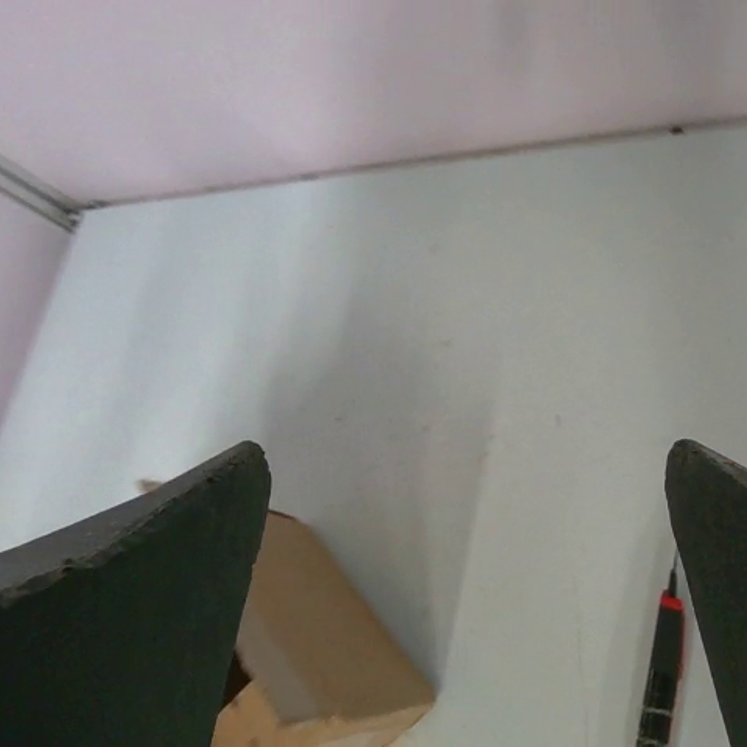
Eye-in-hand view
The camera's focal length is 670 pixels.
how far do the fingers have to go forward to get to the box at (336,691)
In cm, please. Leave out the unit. 1.7
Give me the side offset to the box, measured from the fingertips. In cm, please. 7.2 to the left
